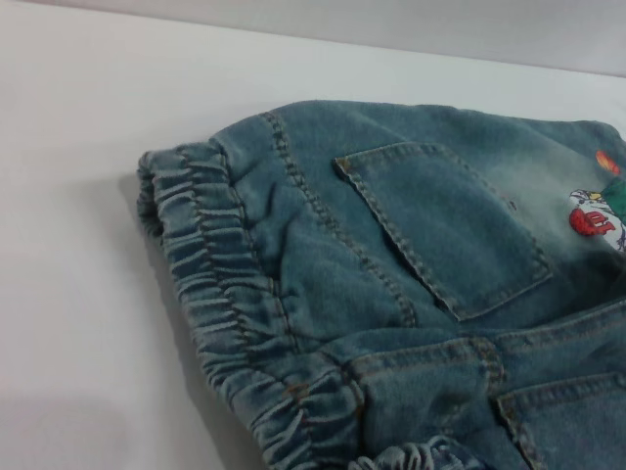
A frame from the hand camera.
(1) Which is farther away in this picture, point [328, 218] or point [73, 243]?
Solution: Point [328, 218].
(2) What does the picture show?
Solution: A pair of blue denim bottoms with a gathered elastic waistband lies on a white surface.
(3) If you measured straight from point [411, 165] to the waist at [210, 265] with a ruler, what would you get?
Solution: 0.202 m.
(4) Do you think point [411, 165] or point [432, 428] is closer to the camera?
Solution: Point [432, 428].
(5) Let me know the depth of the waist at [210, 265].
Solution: 0.325 m.
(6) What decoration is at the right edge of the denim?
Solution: Colorful embroidery with red, white and green
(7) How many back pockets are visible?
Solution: Two, one partly cut off
